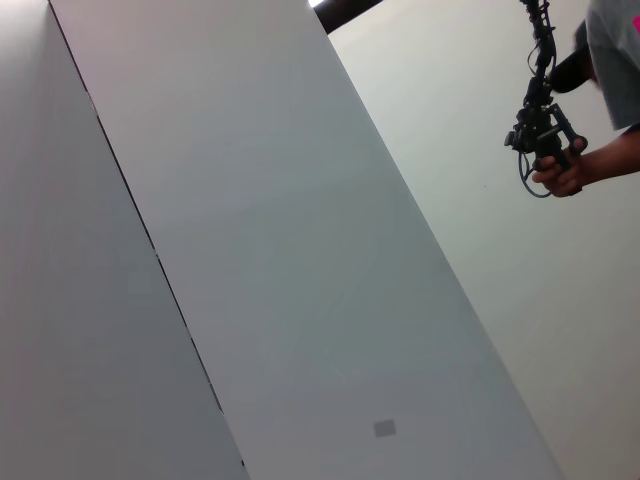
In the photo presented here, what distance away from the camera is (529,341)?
2115 mm

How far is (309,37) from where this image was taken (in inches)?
40.08

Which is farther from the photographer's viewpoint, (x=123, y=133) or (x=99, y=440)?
(x=123, y=133)

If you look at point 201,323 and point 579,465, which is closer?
point 201,323

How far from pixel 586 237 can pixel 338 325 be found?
1.468 m

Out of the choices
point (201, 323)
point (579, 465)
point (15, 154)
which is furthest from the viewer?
point (579, 465)

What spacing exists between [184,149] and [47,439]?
522mm

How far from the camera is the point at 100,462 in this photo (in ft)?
2.254

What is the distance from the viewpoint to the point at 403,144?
234.3cm

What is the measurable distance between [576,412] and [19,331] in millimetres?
1883

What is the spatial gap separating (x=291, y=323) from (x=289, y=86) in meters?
0.389

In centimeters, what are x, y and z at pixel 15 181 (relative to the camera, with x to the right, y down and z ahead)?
(-38.6, -8.0, 79.7)

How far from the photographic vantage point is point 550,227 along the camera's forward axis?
2.132 metres

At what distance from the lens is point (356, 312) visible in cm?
93.4

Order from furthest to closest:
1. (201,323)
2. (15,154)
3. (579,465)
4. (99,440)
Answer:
1. (579,465)
2. (201,323)
3. (15,154)
4. (99,440)

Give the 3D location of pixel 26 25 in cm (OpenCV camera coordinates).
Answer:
(-46.5, -35.3, 99.7)

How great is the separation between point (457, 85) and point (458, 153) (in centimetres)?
27.1

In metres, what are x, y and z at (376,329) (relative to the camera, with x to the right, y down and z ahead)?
(0.096, 0.132, 0.927)

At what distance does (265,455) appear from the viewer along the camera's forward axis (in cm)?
90.6

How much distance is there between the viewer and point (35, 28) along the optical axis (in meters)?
1.014

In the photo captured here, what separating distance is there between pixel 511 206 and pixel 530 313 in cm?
38.3

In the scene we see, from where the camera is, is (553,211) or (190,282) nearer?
(190,282)

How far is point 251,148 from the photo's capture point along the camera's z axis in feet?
3.270
